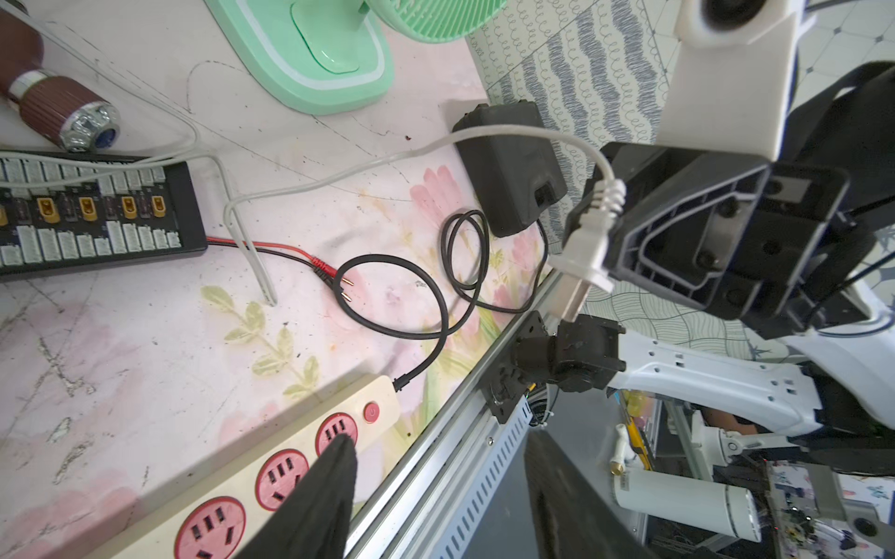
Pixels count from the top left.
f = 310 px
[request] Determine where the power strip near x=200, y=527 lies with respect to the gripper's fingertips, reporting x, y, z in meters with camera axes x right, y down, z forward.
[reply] (-0.150, 0.098, 0.100)
